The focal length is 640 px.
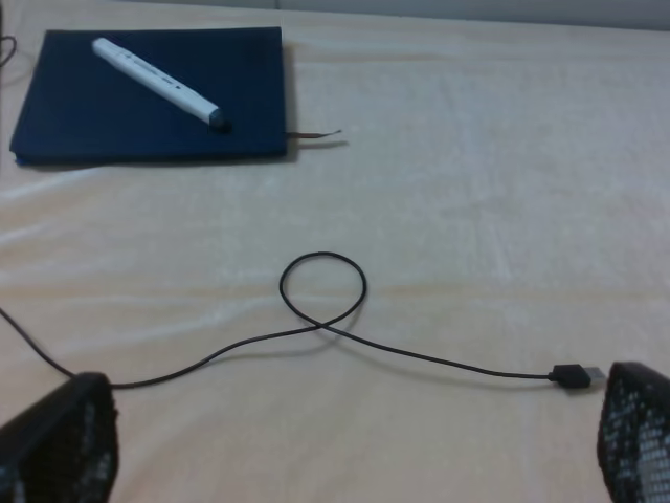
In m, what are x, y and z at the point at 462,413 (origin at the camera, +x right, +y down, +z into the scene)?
(0.074, 0.095, 0.378)

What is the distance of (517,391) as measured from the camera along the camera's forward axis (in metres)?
0.387

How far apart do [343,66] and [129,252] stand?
10.72 inches

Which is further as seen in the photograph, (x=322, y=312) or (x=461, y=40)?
(x=461, y=40)

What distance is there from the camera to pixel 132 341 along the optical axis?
1.319ft

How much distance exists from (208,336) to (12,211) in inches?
7.34

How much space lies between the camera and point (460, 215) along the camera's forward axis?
0.478m

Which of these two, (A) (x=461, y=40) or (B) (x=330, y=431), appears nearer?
(B) (x=330, y=431)

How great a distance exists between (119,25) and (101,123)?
0.157 meters

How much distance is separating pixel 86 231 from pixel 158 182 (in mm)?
66

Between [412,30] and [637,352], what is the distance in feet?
1.245

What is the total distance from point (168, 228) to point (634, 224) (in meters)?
0.343

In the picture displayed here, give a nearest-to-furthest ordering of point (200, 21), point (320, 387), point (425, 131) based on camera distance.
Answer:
point (320, 387)
point (425, 131)
point (200, 21)

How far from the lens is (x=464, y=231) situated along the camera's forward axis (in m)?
0.468

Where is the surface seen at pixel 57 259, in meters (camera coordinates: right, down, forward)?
(-0.192, 0.005, 0.441)

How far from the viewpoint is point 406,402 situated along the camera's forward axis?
1.248ft

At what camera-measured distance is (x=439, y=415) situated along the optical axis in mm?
376

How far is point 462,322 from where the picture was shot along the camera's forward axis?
16.47 inches

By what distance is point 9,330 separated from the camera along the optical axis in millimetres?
405

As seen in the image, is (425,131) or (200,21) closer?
(425,131)

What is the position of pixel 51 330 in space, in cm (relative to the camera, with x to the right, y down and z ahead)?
(-18.0, 4.9, 40.5)

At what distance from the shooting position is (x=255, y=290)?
0.429 m

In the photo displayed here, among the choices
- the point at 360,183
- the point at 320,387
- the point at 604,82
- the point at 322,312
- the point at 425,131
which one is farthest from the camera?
the point at 604,82
